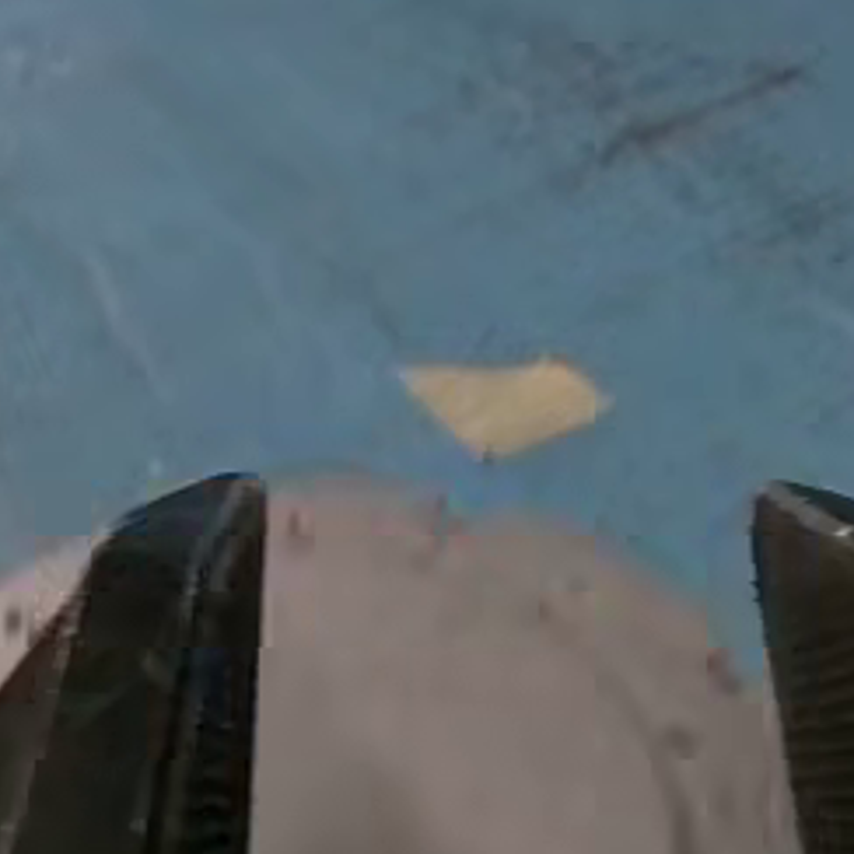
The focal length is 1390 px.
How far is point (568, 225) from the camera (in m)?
0.262
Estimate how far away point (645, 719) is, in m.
0.123
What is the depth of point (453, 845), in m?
0.113
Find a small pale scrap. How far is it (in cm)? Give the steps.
Location: (498, 411)
Edge pixels: (430, 413), (608, 402)
Apparent size = sqrt((608 - 430)**2 + (413 - 402)**2) = 178 px
Real size ~ 2.9 cm
Distance = focal length * real size / apparent size = 1390 * 2.9 / 178 = 22.6 cm
